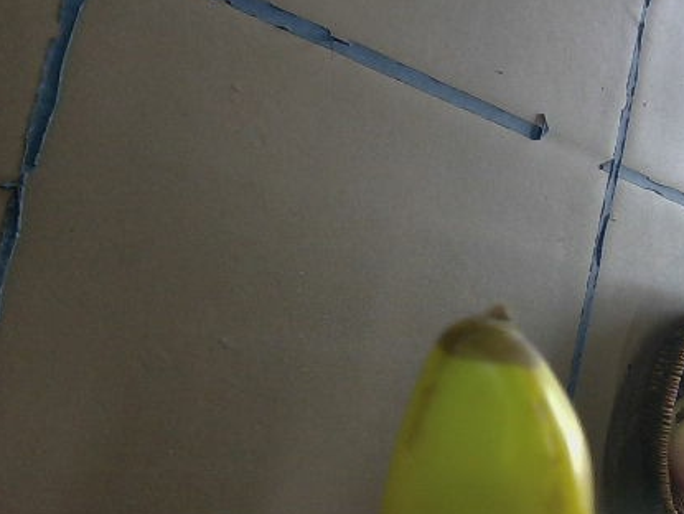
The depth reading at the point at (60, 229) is 0.335 metres.
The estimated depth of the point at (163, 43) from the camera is 0.350 metres.
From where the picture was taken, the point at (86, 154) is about 0.337 metres away.
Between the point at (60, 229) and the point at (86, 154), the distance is 0.034 metres.
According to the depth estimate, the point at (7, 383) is 0.330 metres from the camera.
